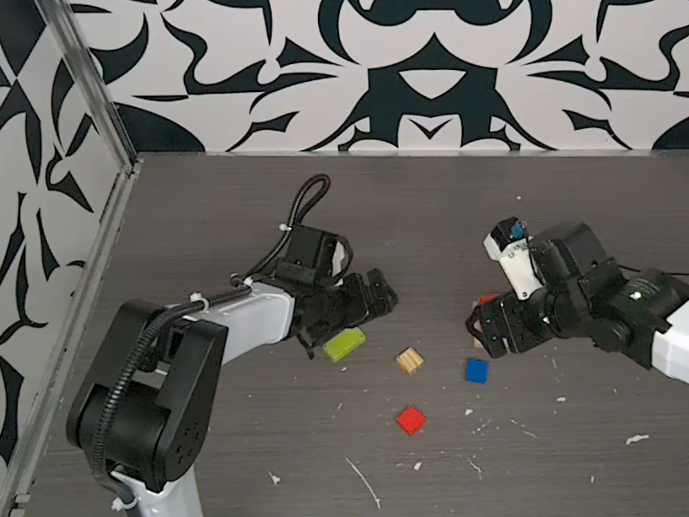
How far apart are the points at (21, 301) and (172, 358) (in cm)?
58.8
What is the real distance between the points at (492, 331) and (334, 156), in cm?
63.5
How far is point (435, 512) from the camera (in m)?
0.83
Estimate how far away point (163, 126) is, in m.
1.22
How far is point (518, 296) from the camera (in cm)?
73.0
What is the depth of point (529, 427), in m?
0.90
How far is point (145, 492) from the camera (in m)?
0.52
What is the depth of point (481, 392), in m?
0.93
